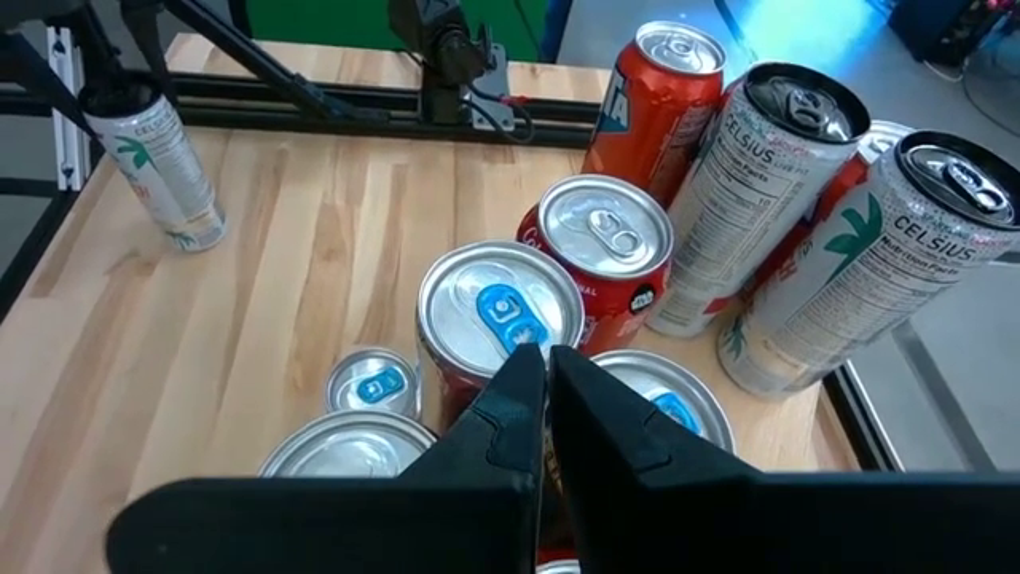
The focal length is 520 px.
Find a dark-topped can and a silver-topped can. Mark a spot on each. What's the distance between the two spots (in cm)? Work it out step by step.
Dark-topped can: pixel (791, 126), depth ≈ 20.3 cm
Silver-topped can: pixel (926, 224), depth ≈ 19.2 cm
Gap in the image plane ≈ 6.0 cm
Depth gap = 20.3 − 19.2 = 1.1 cm
Straight-line distance = √(gap in the image plane² + depth gap²) = √(6.0² + 1.1²) = 6.1 cm
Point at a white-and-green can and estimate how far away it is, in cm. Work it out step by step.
Pixel: (144, 137)
Edges: (132, 187), (192, 147)
Apparent span = √((192 − 132)² + (187 − 147)²) = 72 px
Real span ≈ 5.6 cm
Distance = focal length × real span / apparent span = 520 × 5.6 / 72 = 40.4 cm
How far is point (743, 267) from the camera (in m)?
0.263
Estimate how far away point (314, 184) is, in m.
0.561
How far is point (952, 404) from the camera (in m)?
1.503
